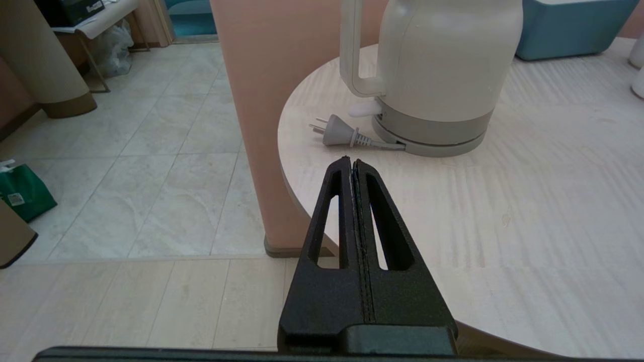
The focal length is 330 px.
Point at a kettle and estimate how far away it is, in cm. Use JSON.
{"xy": [448, 38], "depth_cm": 28.0}
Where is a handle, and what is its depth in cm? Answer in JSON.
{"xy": [365, 87], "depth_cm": 33.3}
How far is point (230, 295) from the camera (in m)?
1.001
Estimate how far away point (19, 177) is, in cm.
123.2
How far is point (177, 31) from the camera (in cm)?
259.2
